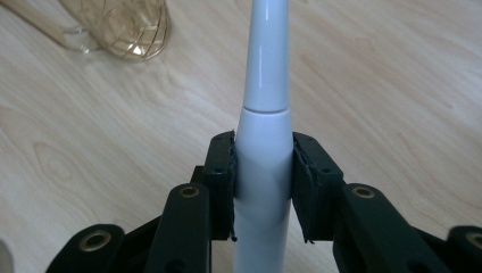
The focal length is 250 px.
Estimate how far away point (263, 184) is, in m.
0.090
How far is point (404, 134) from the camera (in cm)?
22.9
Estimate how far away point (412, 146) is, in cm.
22.7
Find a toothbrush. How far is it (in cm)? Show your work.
Pixel: (265, 133)
Endpoints: (237, 135), (291, 137)
Span in the image = √((291 − 237)² + (137 − 135)²) = 54 px
Physical span ≈ 2.0 cm
Depth = focal length × physical span ÷ span in the image = 250 × 2.0 ÷ 54 = 9.3 cm
